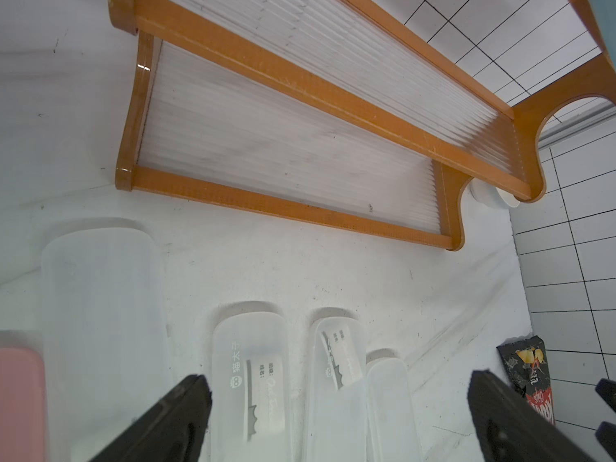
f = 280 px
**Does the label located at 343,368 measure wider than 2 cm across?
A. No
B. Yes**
B

